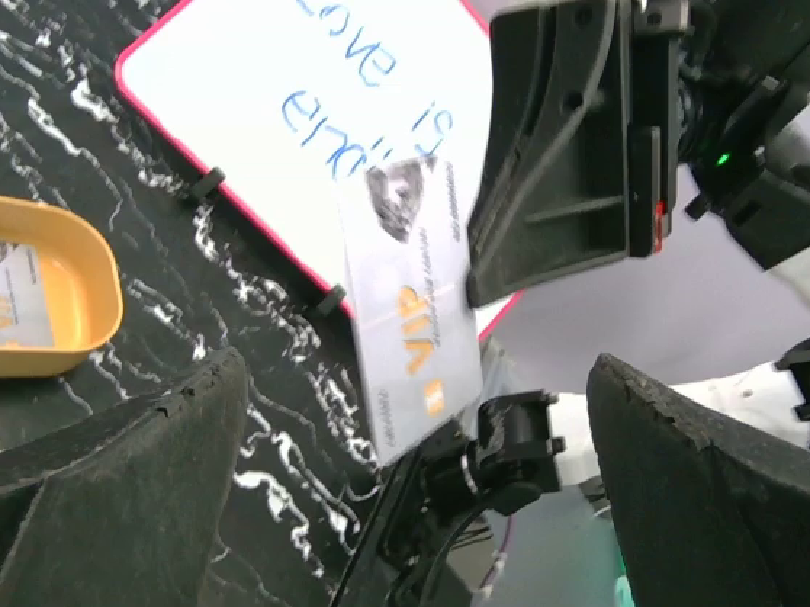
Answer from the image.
The true length of the VIP credit card at column 402, row 228, not its pixel size, is 84 mm.
